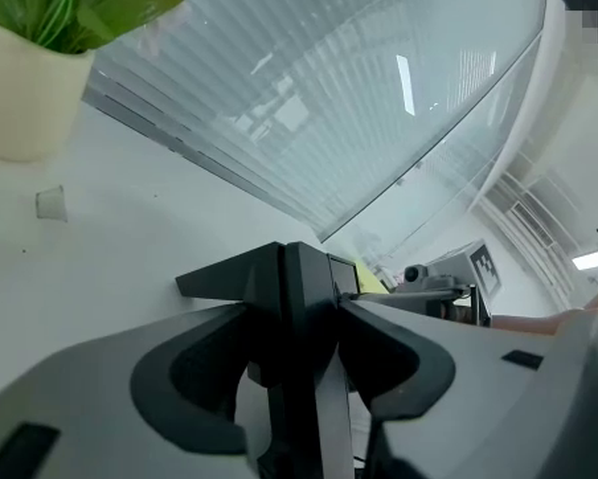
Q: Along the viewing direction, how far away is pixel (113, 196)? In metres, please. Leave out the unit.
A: 0.133
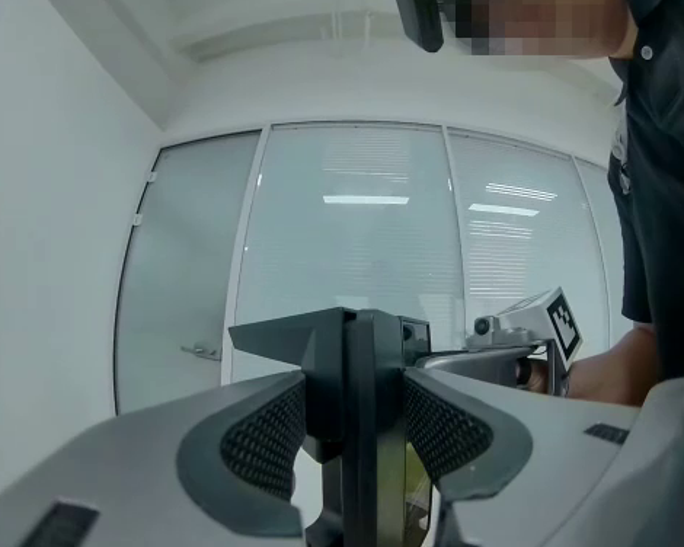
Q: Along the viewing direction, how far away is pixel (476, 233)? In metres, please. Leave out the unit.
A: 0.957
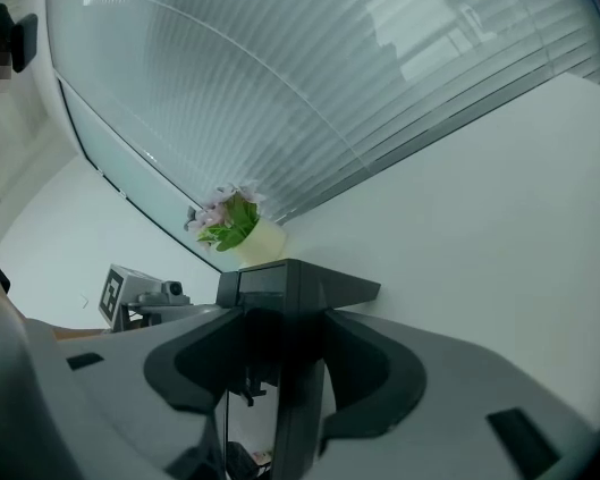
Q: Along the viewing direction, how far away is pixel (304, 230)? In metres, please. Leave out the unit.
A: 0.368
